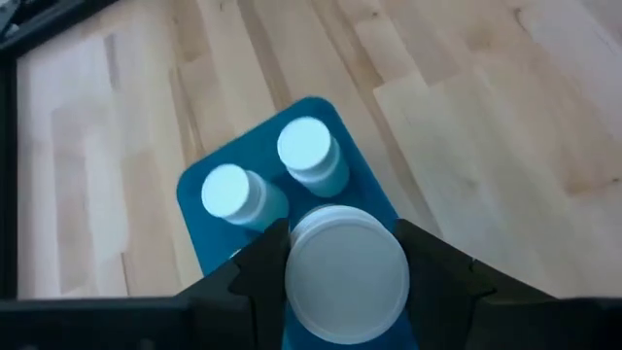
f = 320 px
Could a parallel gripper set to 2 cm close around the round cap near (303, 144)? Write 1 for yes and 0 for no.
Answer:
0
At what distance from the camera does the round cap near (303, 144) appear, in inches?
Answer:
7.8 in.
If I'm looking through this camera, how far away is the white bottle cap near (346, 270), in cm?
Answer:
8.5 cm.
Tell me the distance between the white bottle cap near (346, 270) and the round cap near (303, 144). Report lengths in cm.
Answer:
12.3 cm.
